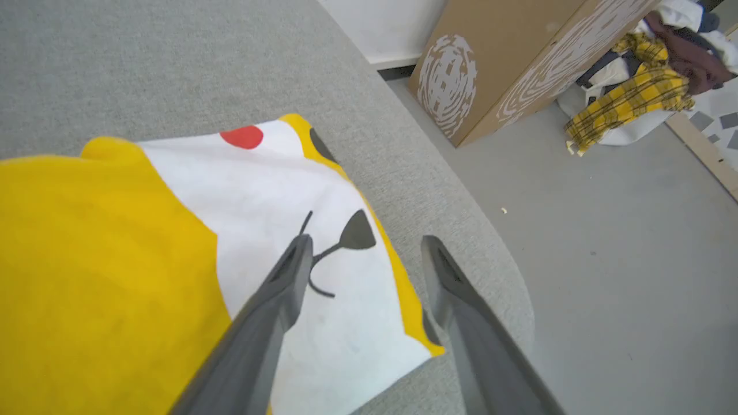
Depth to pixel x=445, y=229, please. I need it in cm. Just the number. 20.8
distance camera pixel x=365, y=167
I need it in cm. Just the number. 20.7
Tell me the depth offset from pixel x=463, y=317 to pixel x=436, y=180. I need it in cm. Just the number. 15.5
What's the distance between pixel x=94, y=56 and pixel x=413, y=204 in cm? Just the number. 22.3
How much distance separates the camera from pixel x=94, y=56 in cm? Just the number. 16.3
